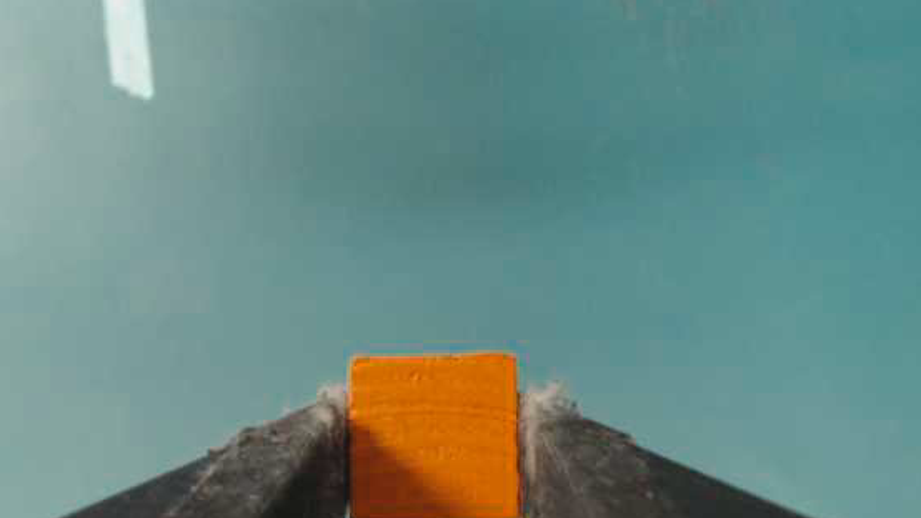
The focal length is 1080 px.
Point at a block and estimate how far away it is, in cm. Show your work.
Pixel: (433, 417)
Edges: (350, 440), (517, 437)
Size in pixels = √((517 − 350)² + (440 − 437)²) = 167 px
Real size ≈ 2.1 cm
Depth = focal length × real size / size in pixels = 1080 × 2.1 / 167 = 13.6 cm
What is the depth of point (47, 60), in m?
0.33
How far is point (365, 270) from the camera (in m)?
0.32
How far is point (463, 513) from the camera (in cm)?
13.6
